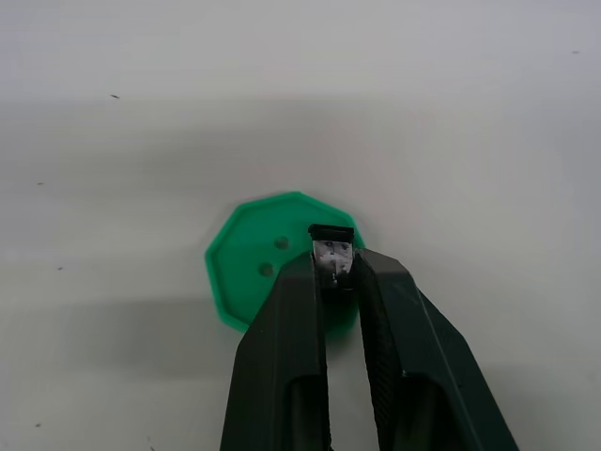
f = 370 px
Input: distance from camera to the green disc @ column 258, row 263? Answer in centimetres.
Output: Around 11.0 cm.
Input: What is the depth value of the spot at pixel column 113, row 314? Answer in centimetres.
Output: Depth: 10.4 cm.
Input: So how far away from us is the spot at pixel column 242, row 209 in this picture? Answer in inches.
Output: Depth: 4.7 in.
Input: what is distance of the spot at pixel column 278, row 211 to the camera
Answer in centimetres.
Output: Roughly 11.9 cm from the viewpoint.
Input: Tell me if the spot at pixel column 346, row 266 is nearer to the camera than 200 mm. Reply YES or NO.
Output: YES.
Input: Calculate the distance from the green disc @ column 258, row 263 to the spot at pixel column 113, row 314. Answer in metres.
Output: Roughly 0.043 m in a straight line.
